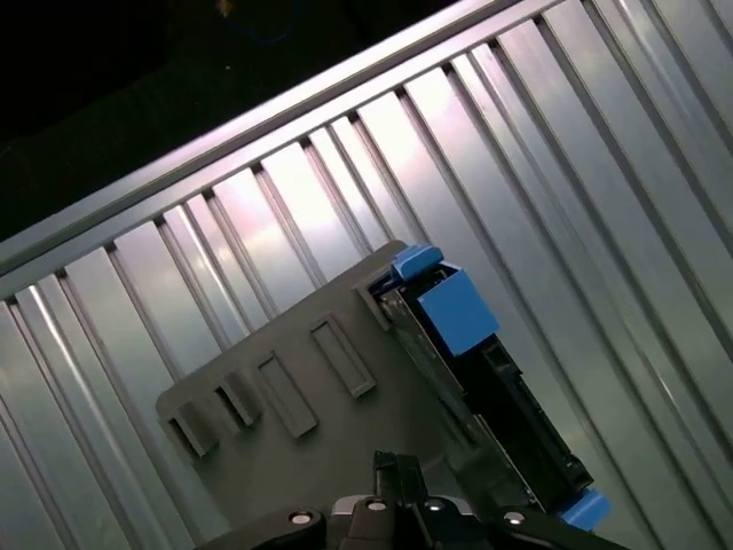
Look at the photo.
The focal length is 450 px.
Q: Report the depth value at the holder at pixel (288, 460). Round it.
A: Approx. 12 inches.
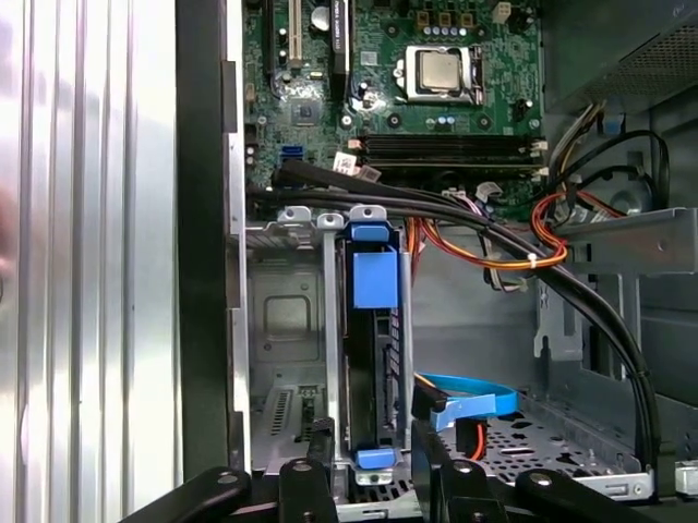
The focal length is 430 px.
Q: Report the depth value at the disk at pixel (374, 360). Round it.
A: Approx. 8 inches.
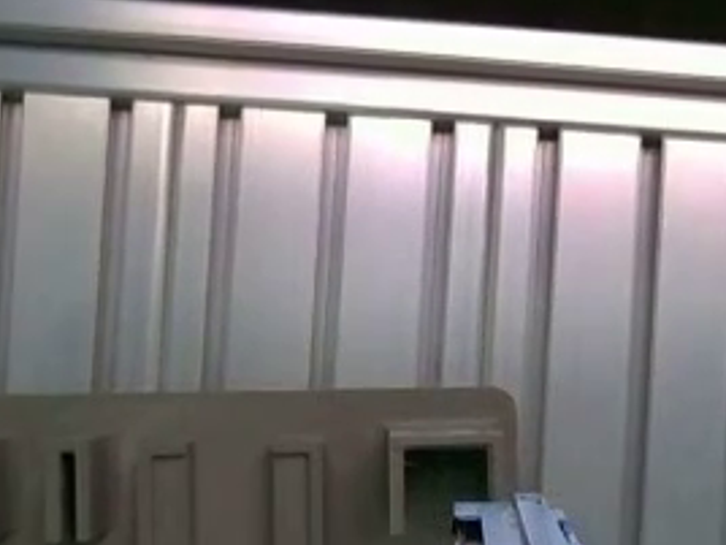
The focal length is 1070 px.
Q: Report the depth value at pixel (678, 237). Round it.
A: Approx. 16 inches.
